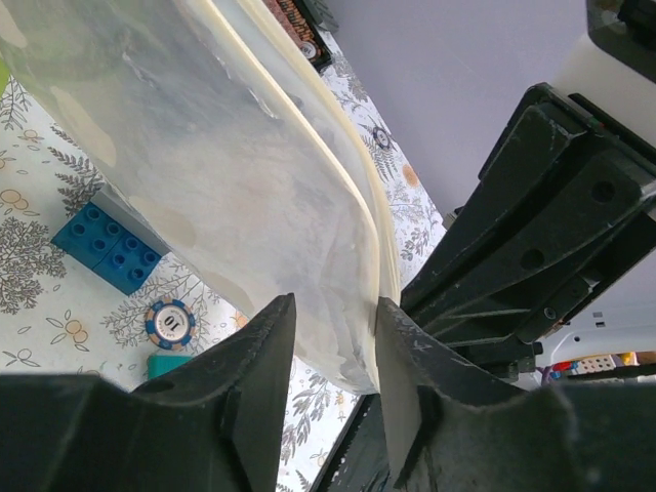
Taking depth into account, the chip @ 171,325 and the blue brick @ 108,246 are 0.076 m apart.
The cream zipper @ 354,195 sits 0.134 m from the camera.
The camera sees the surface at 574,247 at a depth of 0.153 m.
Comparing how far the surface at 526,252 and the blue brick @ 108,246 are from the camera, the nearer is the surface at 526,252.
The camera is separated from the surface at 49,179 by 0.316 m.
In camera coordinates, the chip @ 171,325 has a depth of 0.341 m.
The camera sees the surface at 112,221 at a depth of 0.318 m.
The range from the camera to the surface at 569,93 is 0.166 m.
